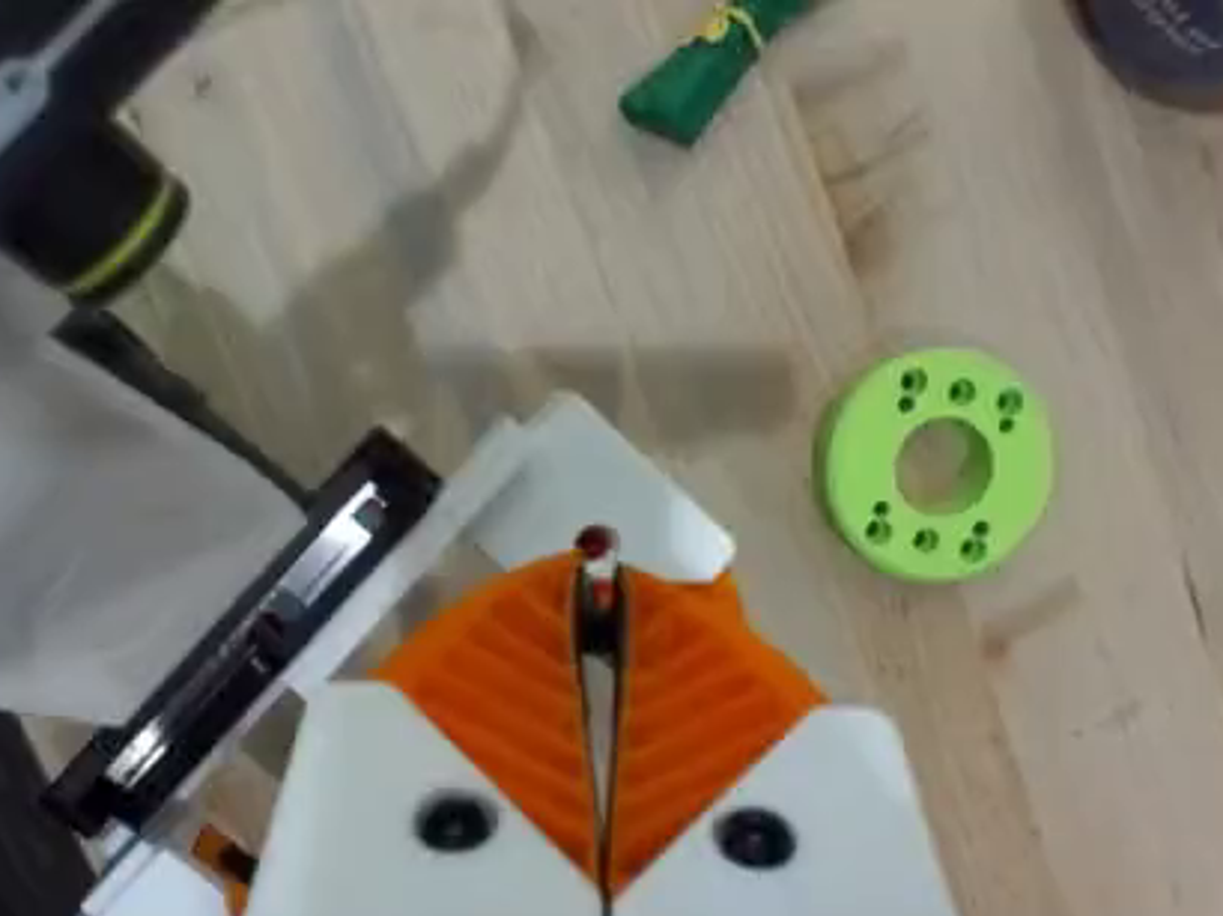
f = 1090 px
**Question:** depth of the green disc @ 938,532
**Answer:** 413 mm.

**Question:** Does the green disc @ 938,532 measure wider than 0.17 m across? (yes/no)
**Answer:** No.

